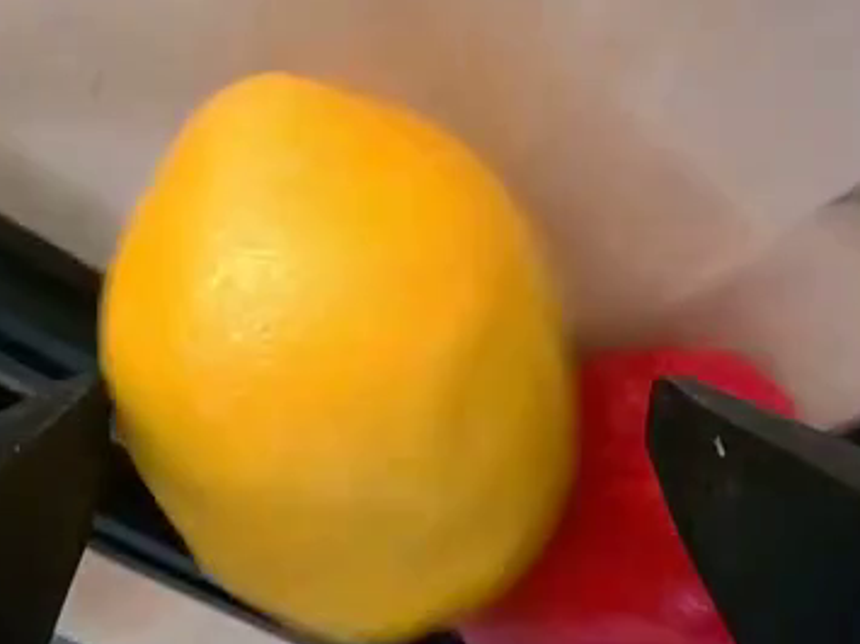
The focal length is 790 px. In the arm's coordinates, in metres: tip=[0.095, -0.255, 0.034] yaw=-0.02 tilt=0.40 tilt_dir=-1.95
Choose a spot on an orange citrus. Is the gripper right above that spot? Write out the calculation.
Orange citrus: at (335, 361)
Going straight down, the gripper lands at: (387, 417)
Offset right in the picture ≈ -0.007 m
Offset up in the picture ≈ 0.014 m
Picture right, in the arm's axes = (cos(yaw), sin(yaw)) = (cos(-0.02), sin(-0.02)) = (1.000, -0.020)
Picture up, in the arm's axes = (-sin(yaw), cos(yaw)) = (0.020, 1.000)
Move = offset right * picture right + offset up * picture up = -0.007 * (1.000, -0.020) + 0.014 * (0.020, 1.000) = (-0.007, 0.014) m
New position = tip + move = (0.095, -0.255) + (-0.007, 0.014) = (0.088, -0.241) m
Distance to move = sqrt((-0.007)^2 + 0.014^2) = 0.016 m
Lined up (within 0.02 m)? 0.016 < 0.02, so yes
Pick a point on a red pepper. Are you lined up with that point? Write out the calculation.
Red pepper: at (628, 550)
Going straight down, the gripper lands at: (387, 417)
Offset right in the picture ≈ 0.041 m
Offset up in the picture ≈ -0.031 m
Picture right, in the arm's axes = (cos(yaw), sin(yaw)) = (cos(-0.02), sin(-0.02)) = (1.000, -0.020)
Picture up, in the arm's axes = (-sin(yaw), cos(yaw)) = (0.020, 1.000)
Move = offset right * picture right + offset up * picture up = 0.041 * (1.000, -0.020) + (-0.031) * (0.020, 1.000) = (0.040, -0.032) m
New position = tip + move = (0.095, -0.255) + (0.040, -0.032) = (0.135, -0.287) m
Distance to move = sqrt(0.040^2 + (-0.032)^2) = 0.051 m
Lined up (within 0.02 m)? 0.051 >= 0.02, so no
